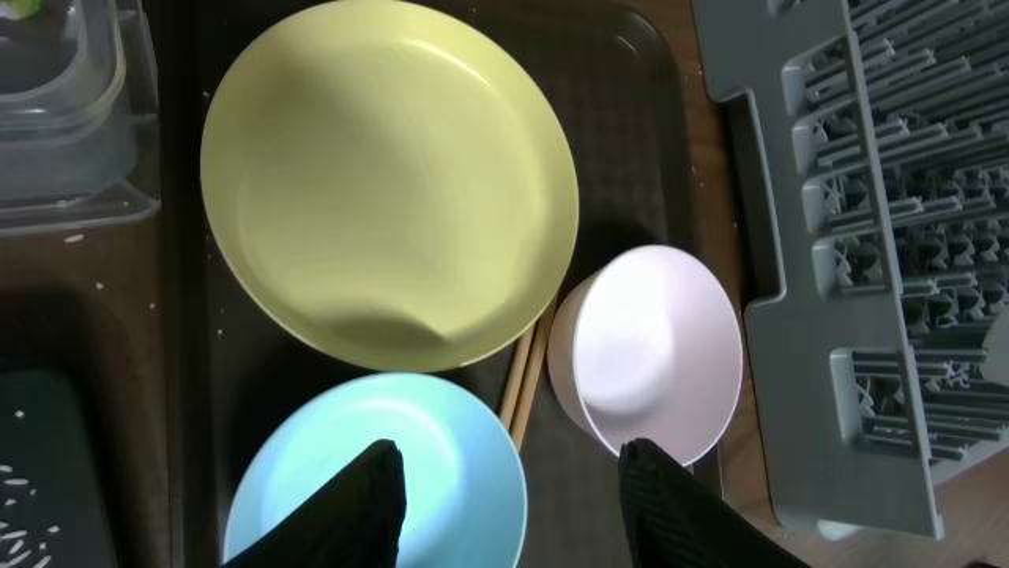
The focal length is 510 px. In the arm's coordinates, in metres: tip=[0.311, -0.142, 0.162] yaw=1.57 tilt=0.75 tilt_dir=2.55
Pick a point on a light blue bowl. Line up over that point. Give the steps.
Light blue bowl: at (407, 409)
Spot straight below the gripper: (350, 404)
Gap right in the image ≈ 0.030 m
Gap up in the image ≈ -0.004 m
Image right, in the arm's axes = (cos(yaw), sin(yaw)) = (cos(1.57), sin(1.57)) = (0.001, 1.000)
Image up, in the arm's axes = (-sin(yaw), cos(yaw)) = (-1.000, 0.001)
Move = gap right * image right + gap up * image up = 0.030 * (0.001, 1.000) + (-0.004) * (-1.000, 0.001) = (0.004, 0.030) m
New position = tip + move = (0.311, -0.142) + (0.004, 0.030) = (0.315, -0.112) m
Length of the move = sqrt(0.004^2 + 0.030^2) = 0.030 m
Lined up before the move (within 0.02 m)? 0.030 >= 0.02, so no
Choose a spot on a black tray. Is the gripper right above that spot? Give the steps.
Black tray: at (590, 49)
Spot straight below the gripper: (350, 404)
Gap right in the image ≈ 0.144 m
Gap up in the image ≈ 0.222 m
Image right, in the arm's axes = (cos(yaw), sin(yaw)) = (cos(1.57), sin(1.57)) = (0.001, 1.000)
Image up, in the arm's axes = (-sin(yaw), cos(yaw)) = (-1.000, 0.001)
Move = gap right * image right + gap up * image up = 0.144 * (0.001, 1.000) + 0.222 * (-1.000, 0.001) = (-0.222, 0.144) m
New position = tip + move = (0.311, -0.142) + (-0.222, 0.144) = (0.089, 0.002) m
Length of the move = sqrt((-0.222)^2 + 0.144^2) = 0.265 m
Lined up (within 0.02 m)? 0.265 >= 0.02, so no
